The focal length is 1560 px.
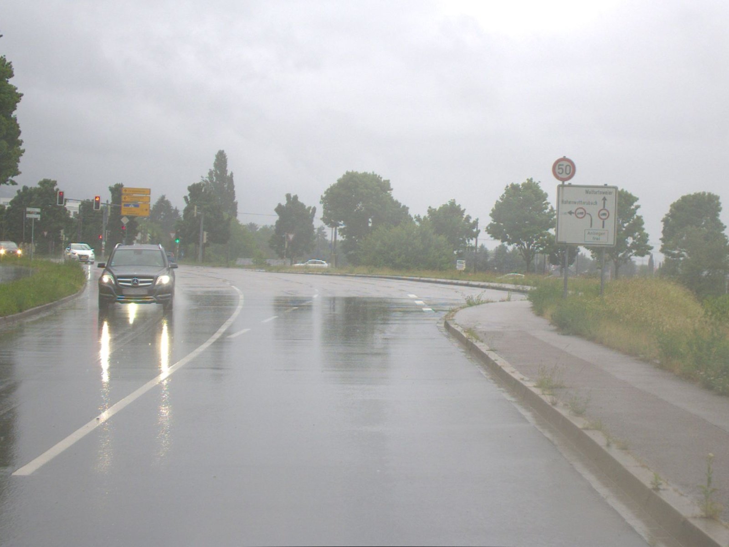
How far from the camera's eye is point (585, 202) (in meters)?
39.0

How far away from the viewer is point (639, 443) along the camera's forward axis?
11953 millimetres

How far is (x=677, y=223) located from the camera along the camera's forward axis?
38678 mm

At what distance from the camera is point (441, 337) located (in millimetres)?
39192

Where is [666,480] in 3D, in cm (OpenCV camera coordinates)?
(192, 131, 993)

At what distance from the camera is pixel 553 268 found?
128ft

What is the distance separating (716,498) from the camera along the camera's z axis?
826cm

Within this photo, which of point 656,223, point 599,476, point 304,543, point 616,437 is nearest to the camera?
point 304,543

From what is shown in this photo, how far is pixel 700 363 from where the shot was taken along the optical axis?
59.4 ft

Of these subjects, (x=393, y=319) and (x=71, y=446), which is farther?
(x=393, y=319)

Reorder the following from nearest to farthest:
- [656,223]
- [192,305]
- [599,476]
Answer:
1. [599,476]
2. [656,223]
3. [192,305]

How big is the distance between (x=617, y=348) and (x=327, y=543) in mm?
15575

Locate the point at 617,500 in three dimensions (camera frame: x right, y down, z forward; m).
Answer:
(1.61, 1.44, 9.96)

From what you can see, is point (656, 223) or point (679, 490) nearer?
point (679, 490)

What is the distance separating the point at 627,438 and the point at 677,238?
89.1 ft

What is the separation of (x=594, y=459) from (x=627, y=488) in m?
1.57

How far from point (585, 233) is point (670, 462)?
92.9 ft

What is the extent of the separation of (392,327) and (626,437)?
88.6ft

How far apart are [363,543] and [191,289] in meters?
31.4

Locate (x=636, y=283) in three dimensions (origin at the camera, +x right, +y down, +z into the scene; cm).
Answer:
(676, 26, 3883)

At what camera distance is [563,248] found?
39.1 metres

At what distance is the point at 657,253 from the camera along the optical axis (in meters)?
38.7

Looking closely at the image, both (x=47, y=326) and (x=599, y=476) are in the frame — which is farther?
(x=47, y=326)
